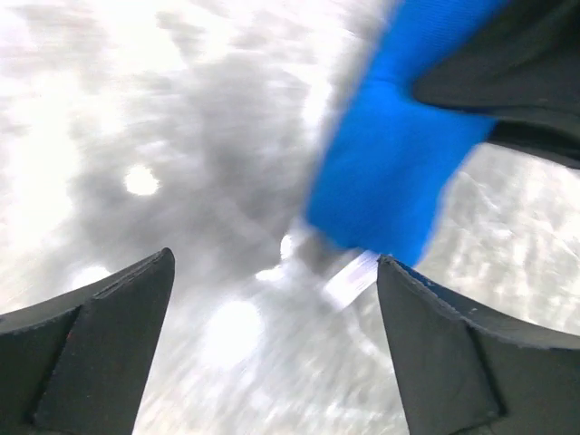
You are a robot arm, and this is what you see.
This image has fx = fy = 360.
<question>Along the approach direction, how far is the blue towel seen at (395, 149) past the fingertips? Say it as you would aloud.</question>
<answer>five centimetres</answer>
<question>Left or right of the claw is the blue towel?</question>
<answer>right</answer>
